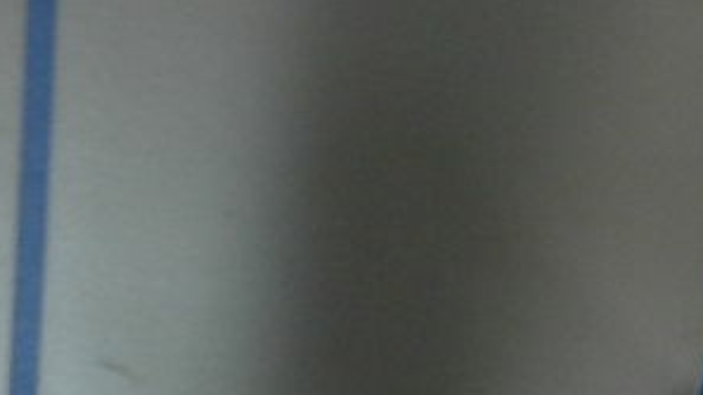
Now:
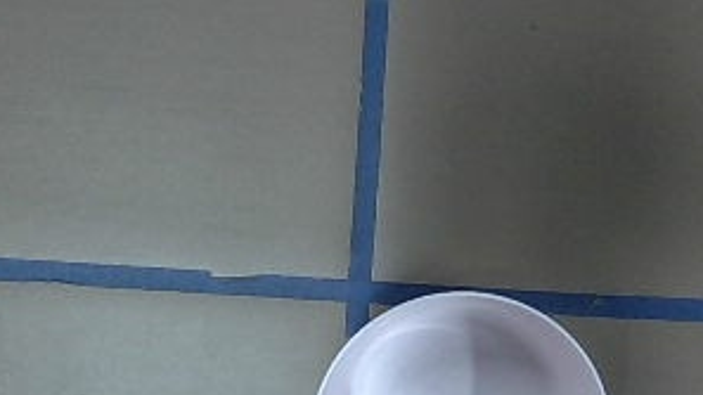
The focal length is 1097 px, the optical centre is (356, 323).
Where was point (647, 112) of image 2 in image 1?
[365, 320]
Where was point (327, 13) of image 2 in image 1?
out of view
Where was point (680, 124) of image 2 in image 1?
[404, 337]
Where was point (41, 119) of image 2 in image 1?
out of view
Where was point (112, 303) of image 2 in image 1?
out of view
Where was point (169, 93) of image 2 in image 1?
out of view
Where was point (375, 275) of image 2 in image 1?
out of view
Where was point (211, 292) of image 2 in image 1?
out of view
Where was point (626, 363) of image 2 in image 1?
out of view
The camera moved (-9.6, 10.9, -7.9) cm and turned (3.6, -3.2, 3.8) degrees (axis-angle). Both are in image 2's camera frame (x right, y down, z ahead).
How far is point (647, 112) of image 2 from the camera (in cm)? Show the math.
In image 1: (365, 320)
Lens distortion: small
Corrected for the turn = (365, 320) rotated by (-3.6, 3.2, -3.8) degrees = (428, 386)
Shift in y = 386 - 112 = 274 px
Pixels from centre = 386 - 323 = 63 px
Depth = (focal length * move down - pixels from centre * move ahead) / shift = (1097 * 10.9 - 63 * (-7.9)) / 274 = (11957.3 - (-497.7)) / 274 = 12455 / 274 = 45.5 cm
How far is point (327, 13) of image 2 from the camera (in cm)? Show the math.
In image 1: out of view, so can't triangulate
Depth ~ 45.1 cm
